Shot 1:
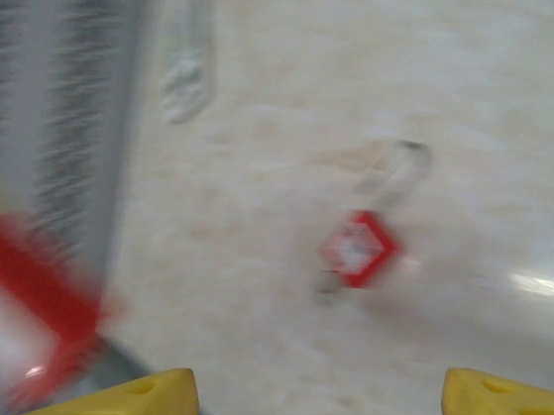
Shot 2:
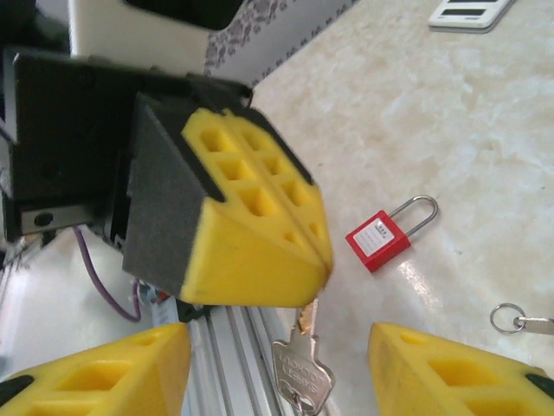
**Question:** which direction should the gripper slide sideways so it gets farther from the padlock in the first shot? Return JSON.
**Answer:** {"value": "left"}

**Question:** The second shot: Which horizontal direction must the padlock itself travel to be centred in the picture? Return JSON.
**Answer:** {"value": "left"}

